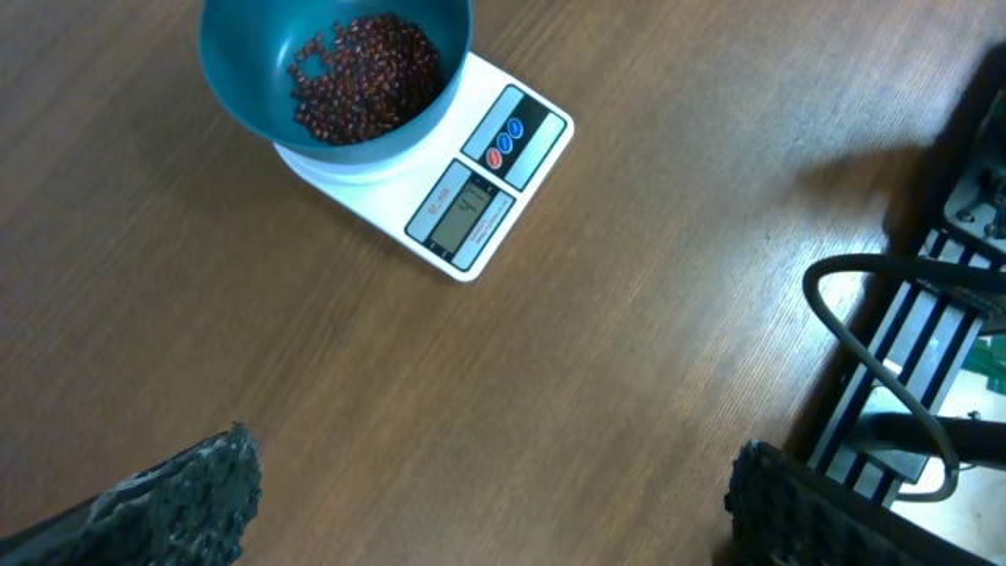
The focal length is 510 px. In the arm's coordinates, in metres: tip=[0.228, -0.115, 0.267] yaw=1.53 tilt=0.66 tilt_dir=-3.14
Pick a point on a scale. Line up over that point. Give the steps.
Scale: at (445, 195)
Spot straight below the gripper: (515, 407)
Gap right in the picture ~ -0.051 m
Gap up in the picture ~ 0.152 m
Picture right, in the arm's axes = (cos(yaw), sin(yaw)) = (cos(1.53), sin(1.53)) = (0.041, 0.999)
Picture up, in the arm's axes = (-sin(yaw), cos(yaw)) = (-0.999, 0.041)
Move = gap right * picture right + gap up * picture up = -0.051 * (0.041, 0.999) + 0.152 * (-0.999, 0.041) = (-0.154, -0.045) m
Target = tip + move = (0.228, -0.115) + (-0.154, -0.045) = (0.074, -0.160) m
Distance to move = sqrt((-0.154)**2 + (-0.045)**2) = 0.160 m
Lined up already (within 0.02 m)? 0.160 >= 0.02, so no
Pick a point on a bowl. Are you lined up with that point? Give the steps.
Bowl: at (253, 32)
Spot straight below the gripper: (515, 407)
Gap right in the picture ~ -0.178 m
Gap up in the picture ~ 0.251 m
Picture right, in the arm's axes = (cos(yaw), sin(yaw)) = (cos(1.53), sin(1.53)) = (0.041, 0.999)
Picture up, in the arm's axes = (-sin(yaw), cos(yaw)) = (-0.999, 0.041)
Move = gap right * picture right + gap up * picture up = -0.178 * (0.041, 0.999) + 0.251 * (-0.999, 0.041) = (-0.258, -0.168) m
Target = tip + move = (0.228, -0.115) + (-0.258, -0.168) = (-0.030, -0.283) m
Distance to move = sqrt((-0.258)**2 + (-0.168)**2) = 0.308 m
Lined up (within 0.02 m)? 0.308 >= 0.02, so no
